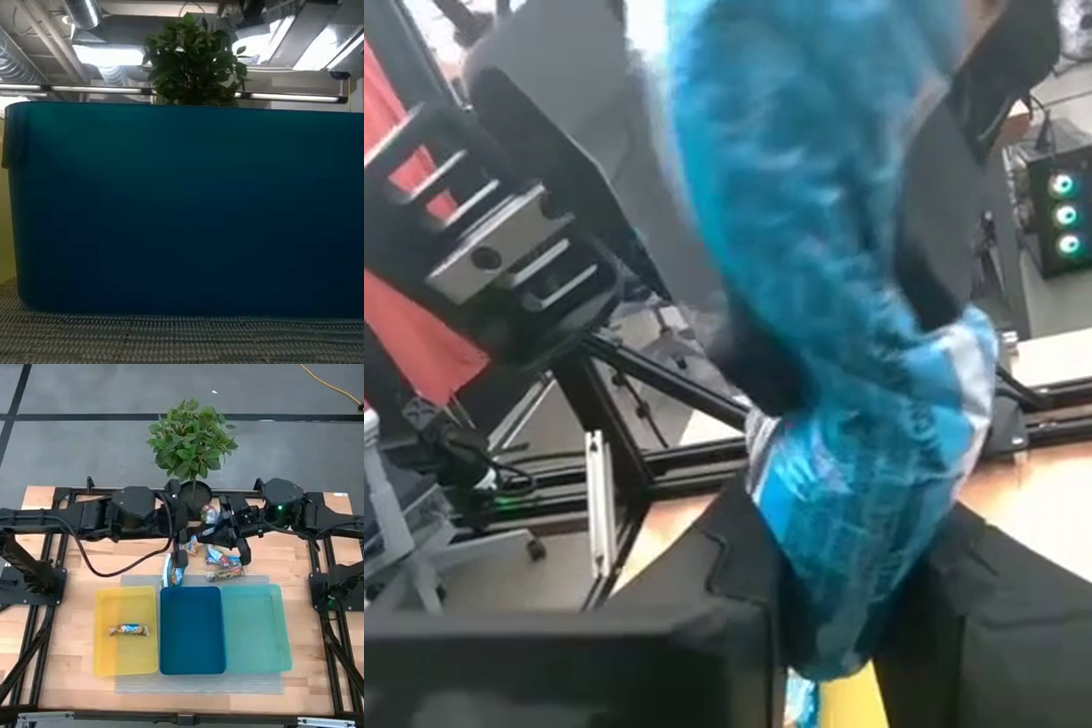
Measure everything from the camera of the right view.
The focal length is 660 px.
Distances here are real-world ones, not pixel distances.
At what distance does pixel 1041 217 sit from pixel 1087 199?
0.16m

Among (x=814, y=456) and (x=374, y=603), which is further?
(x=374, y=603)

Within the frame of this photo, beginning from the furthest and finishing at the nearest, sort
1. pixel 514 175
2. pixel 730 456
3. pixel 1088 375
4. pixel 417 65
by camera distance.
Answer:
pixel 730 456 > pixel 1088 375 > pixel 417 65 > pixel 514 175

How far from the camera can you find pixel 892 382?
61mm

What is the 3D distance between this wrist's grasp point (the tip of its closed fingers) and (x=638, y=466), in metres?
0.64

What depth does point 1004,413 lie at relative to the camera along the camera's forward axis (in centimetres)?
60.4

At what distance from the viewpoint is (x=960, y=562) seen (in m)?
0.07

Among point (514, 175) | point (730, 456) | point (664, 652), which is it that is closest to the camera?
point (664, 652)

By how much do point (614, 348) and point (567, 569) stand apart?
1509 mm

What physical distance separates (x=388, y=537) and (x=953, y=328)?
1937 millimetres

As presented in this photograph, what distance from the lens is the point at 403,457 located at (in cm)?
77.0

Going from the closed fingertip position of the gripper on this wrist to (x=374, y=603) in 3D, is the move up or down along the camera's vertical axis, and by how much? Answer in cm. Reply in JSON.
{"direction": "down", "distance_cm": 67.5}

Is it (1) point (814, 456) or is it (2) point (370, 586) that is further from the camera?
(2) point (370, 586)

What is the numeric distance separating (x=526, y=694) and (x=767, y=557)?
0.03 meters

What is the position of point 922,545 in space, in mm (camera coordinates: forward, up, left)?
(72, -20, -22)

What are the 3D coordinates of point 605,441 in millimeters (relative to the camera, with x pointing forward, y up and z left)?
(714, -84, 131)

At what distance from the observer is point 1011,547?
2.62 inches

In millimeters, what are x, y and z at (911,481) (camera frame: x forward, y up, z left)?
(64, -12, -18)

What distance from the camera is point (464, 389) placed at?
9.530 ft

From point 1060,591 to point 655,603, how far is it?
3.7cm

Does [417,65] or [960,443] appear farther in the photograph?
[417,65]

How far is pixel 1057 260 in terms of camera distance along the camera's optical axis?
7.765ft

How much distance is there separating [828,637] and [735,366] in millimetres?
36

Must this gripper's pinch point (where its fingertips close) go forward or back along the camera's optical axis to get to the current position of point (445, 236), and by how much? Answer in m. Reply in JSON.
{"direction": "forward", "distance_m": 0.035}

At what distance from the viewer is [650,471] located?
0.75 m

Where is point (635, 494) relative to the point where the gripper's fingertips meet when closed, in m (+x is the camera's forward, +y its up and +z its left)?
(0.628, -0.127, 0.119)

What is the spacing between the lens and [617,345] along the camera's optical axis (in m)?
0.66
